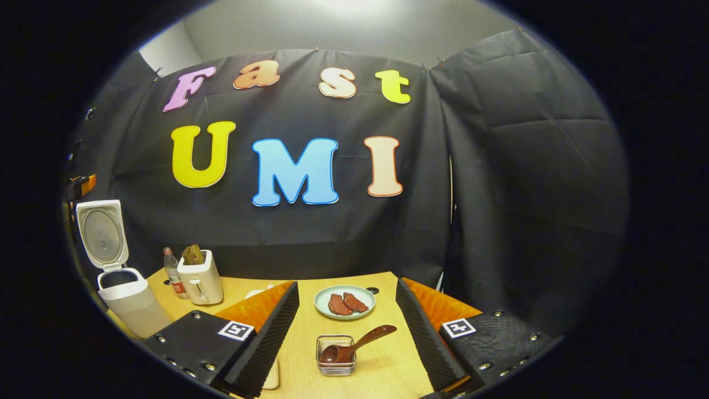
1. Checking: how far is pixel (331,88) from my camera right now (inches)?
29.5 in.
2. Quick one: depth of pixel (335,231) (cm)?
75.1 cm.
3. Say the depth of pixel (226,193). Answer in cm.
62.4 cm.
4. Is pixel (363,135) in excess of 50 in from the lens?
No.
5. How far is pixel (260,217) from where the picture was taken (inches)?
26.2 in.
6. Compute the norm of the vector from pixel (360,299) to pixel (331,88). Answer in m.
0.983 m.
